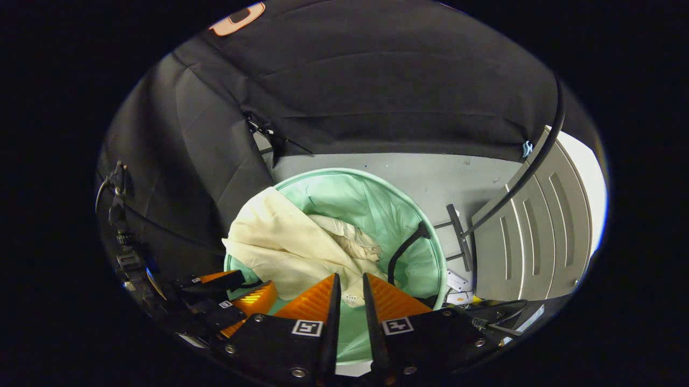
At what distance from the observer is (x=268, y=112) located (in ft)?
2.609

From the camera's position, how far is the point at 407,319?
0.063m

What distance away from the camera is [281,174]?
3.534ft

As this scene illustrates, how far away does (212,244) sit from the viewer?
61.2 centimetres

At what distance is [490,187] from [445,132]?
450 mm

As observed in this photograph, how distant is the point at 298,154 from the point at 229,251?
0.945m

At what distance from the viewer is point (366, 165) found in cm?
97.4

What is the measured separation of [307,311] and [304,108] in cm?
94.0

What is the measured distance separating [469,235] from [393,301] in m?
0.785

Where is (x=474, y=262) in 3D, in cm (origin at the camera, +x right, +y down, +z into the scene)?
(58.9, 33.7, 57.0)

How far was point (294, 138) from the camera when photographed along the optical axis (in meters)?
0.995

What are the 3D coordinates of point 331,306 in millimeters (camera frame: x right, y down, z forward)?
(-9, 78, 89)

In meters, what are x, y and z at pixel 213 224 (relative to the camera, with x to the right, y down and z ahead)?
(-0.648, 0.149, 0.655)

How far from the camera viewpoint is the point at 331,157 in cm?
104.8

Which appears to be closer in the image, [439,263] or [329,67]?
[439,263]

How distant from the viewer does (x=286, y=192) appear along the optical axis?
0.346m

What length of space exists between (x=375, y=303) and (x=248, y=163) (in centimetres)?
96.2

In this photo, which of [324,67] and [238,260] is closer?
[238,260]

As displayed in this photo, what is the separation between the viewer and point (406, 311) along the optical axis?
8.0 centimetres

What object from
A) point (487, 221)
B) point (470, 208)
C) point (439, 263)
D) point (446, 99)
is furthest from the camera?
point (470, 208)

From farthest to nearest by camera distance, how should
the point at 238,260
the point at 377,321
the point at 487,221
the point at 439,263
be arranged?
the point at 487,221, the point at 238,260, the point at 439,263, the point at 377,321

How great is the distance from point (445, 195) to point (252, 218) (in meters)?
0.864
